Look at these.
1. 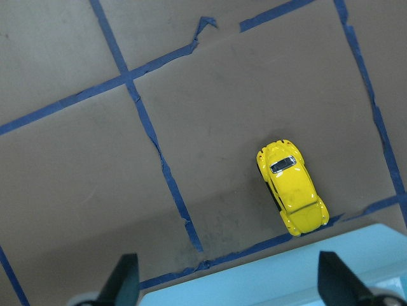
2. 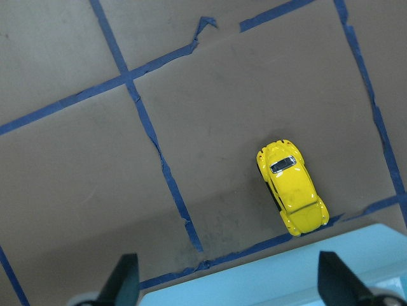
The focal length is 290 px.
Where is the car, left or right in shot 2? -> right
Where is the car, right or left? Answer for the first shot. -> right
